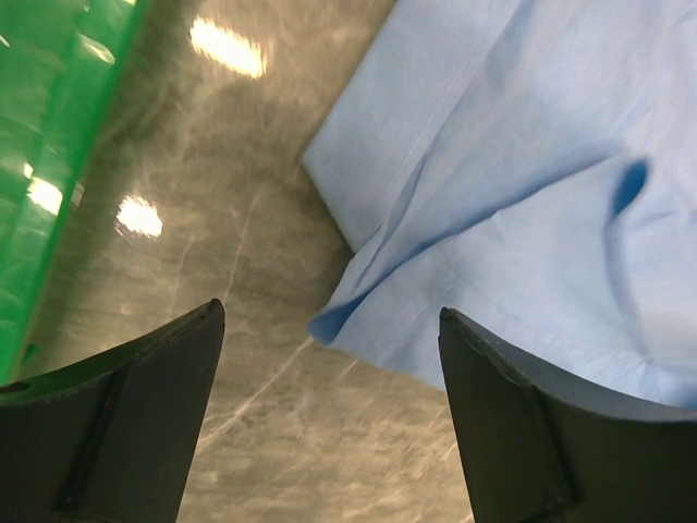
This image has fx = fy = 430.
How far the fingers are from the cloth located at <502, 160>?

117 millimetres.

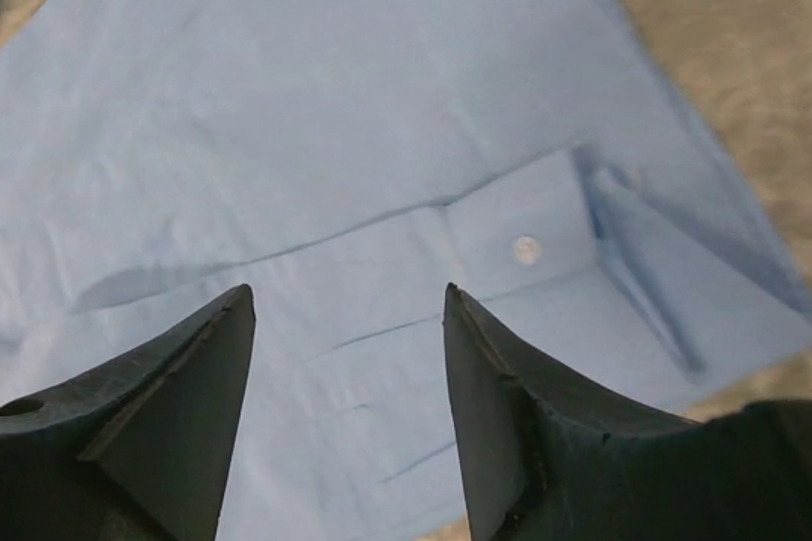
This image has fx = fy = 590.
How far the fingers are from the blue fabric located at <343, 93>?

160 millimetres.

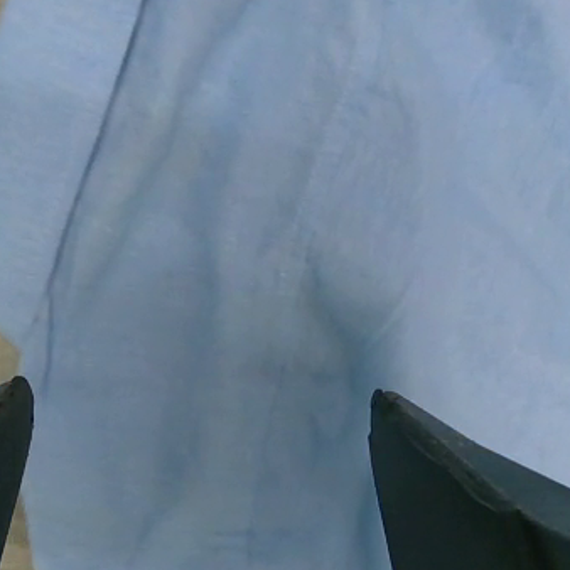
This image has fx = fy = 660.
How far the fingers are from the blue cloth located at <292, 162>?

130 millimetres.

